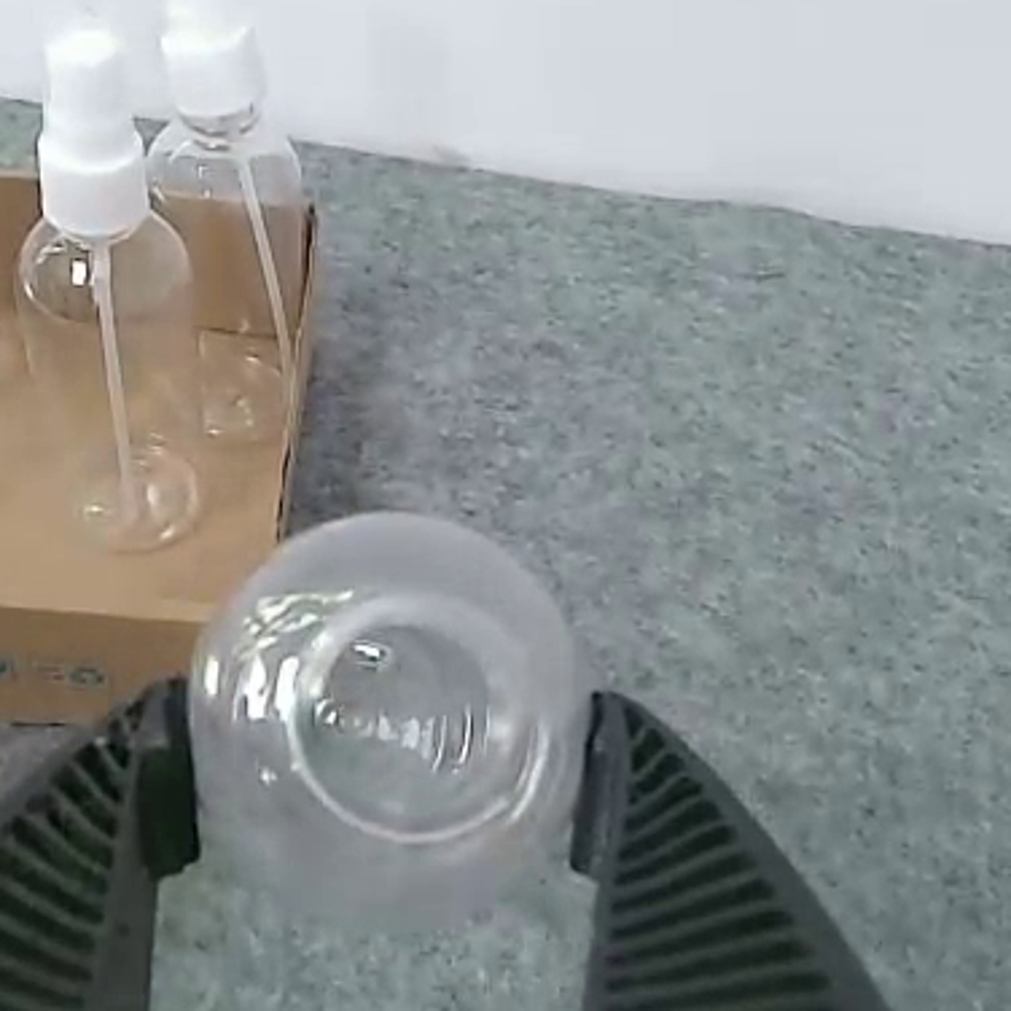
(1) Could you tell me whether the uncapped bottle would fit into a gap 0.72 inches wide? (yes/no)
Solution: No
